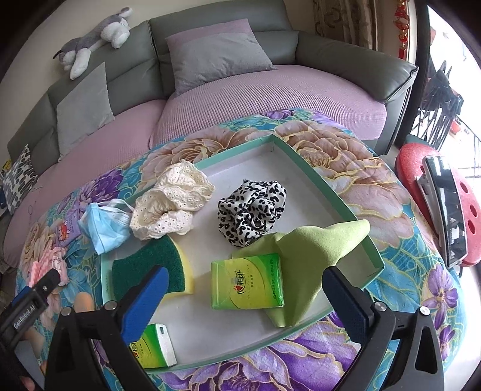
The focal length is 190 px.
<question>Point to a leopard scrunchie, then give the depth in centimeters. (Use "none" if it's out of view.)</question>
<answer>252,214, 19.1 centimetres</answer>
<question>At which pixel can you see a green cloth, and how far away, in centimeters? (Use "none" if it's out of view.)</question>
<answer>312,252, 13.4 centimetres</answer>
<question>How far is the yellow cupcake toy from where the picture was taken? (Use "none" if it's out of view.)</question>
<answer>none</answer>
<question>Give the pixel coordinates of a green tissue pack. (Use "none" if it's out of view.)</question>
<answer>247,281</answer>
